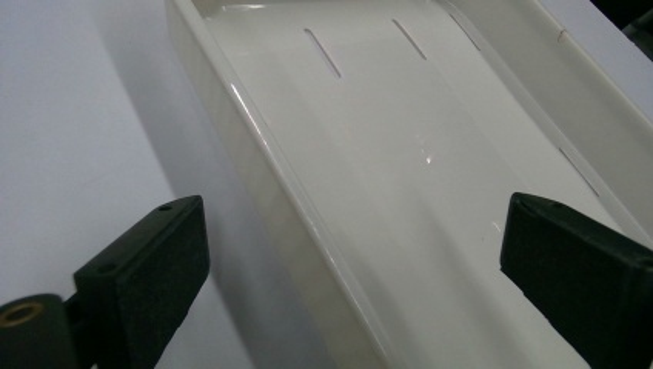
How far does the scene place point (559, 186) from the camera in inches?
7.33

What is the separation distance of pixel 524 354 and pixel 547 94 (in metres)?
0.158

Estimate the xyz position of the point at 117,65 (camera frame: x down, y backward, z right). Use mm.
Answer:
(-46, -129, -81)

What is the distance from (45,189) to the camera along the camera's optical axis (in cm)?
10.2

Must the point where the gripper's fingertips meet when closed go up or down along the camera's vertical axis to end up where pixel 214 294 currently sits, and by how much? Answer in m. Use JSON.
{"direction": "down", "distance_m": 0.028}

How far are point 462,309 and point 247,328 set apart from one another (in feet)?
0.272

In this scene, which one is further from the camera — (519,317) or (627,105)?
(627,105)

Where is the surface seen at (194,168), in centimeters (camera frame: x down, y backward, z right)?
(-0.6, -12.1, -4.8)

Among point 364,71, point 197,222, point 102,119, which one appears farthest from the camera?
point 364,71

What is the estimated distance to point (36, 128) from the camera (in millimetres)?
109

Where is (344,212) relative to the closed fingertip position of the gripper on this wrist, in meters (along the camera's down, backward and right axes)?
(0.005, -0.021, -0.002)

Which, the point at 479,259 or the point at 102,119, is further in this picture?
the point at 479,259

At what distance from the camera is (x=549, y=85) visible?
20.7cm

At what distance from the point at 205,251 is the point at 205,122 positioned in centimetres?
6.2

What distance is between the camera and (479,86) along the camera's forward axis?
0.669 feet

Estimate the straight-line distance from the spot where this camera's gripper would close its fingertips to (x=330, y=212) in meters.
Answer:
0.021

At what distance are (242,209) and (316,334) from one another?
5.0cm

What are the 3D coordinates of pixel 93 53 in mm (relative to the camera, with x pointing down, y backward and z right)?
(-51, -128, -90)

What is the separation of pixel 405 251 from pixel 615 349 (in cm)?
7.6

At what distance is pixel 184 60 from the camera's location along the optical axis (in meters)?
0.131

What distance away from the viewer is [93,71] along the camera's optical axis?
0.124 metres

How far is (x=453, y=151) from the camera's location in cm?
17.0

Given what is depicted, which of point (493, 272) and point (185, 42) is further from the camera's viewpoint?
point (493, 272)

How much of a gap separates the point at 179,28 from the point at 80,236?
0.076m

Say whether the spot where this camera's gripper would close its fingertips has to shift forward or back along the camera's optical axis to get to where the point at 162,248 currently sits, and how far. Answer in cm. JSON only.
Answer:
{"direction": "back", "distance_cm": 4.6}

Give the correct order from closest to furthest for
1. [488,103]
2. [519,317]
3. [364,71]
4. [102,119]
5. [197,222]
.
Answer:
[197,222] < [102,119] < [519,317] < [364,71] < [488,103]

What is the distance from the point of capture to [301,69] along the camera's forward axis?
0.159 meters
